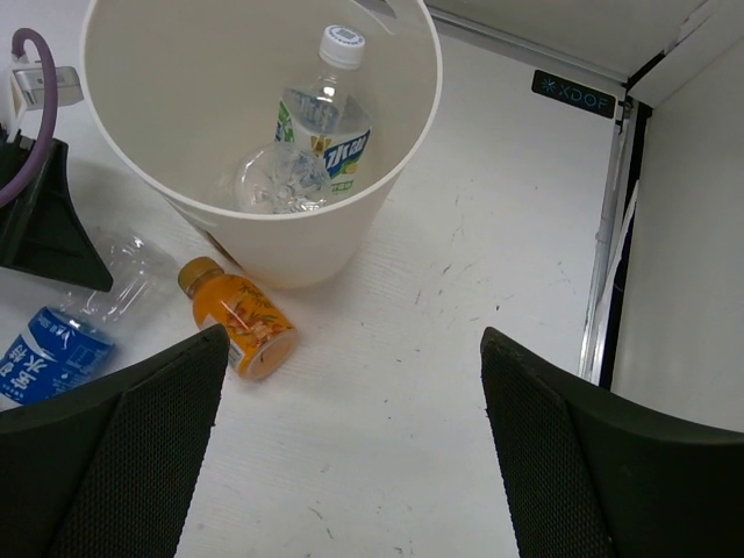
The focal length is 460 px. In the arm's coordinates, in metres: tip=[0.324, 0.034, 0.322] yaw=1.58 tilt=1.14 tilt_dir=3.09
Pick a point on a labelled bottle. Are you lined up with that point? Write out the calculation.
Labelled bottle: at (323, 119)
Spot straight below the gripper: (326, 380)
Gap right in the picture ≈ -0.012 m
Gap up in the picture ≈ 0.185 m
Picture right, in the arm's axes = (cos(yaw), sin(yaw)) = (cos(1.58), sin(1.58)) = (-0.009, 1.000)
Picture up, in the arm's axes = (-sin(yaw), cos(yaw)) = (-1.000, -0.009)
Move = gap right × picture right + gap up × picture up = -0.012 × (-0.009, 1.000) + 0.185 × (-1.000, -0.009) = (-0.185, -0.014) m
Target = tip + move = (0.324, 0.034) + (-0.185, -0.014) = (0.139, 0.020) m
Distance to move = √((-0.185)² + (-0.014)²) = 0.186 m
Lined up (within 0.02 m)? 0.186 ≥ 0.02, so no
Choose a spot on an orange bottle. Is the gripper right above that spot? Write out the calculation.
Orange bottle: at (264, 337)
Spot straight below the gripper: (326, 380)
Gap right in the picture ≈ -0.055 m
Gap up in the picture ≈ 0.032 m
Picture right, in the arm's axes = (cos(yaw), sin(yaw)) = (cos(1.58), sin(1.58)) = (-0.009, 1.000)
Picture up, in the arm's axes = (-sin(yaw), cos(yaw)) = (-1.000, -0.009)
Move = gap right × picture right + gap up × picture up = -0.055 × (-0.009, 1.000) + 0.032 × (-1.000, -0.009) = (-0.032, -0.055) m
Target = tip + move = (0.324, 0.034) + (-0.032, -0.055) = (0.292, -0.021) m
Distance to move = √((-0.032)² + (-0.055)²) = 0.064 m
Lined up (within 0.02 m)? 0.064 ≥ 0.02, so no
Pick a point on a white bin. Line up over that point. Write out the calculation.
White bin: at (184, 76)
Spot straight below the gripper: (326, 380)
Gap right in the picture ≈ -0.110 m
Gap up in the picture ≈ 0.197 m
Picture right, in the arm's axes = (cos(yaw), sin(yaw)) = (cos(1.58), sin(1.58)) = (-0.009, 1.000)
Picture up, in the arm's axes = (-sin(yaw), cos(yaw)) = (-1.000, -0.009)
Move = gap right × picture right + gap up × picture up = -0.110 × (-0.009, 1.000) + 0.197 × (-1.000, -0.009) = (-0.196, -0.112) m
Target = tip + move = (0.324, 0.034) + (-0.196, -0.112) = (0.128, -0.078) m
Distance to move = √((-0.196)² + (-0.112)²) = 0.226 m
Lined up to begin with (within 0.02 m)? 0.226 ≥ 0.02, so no
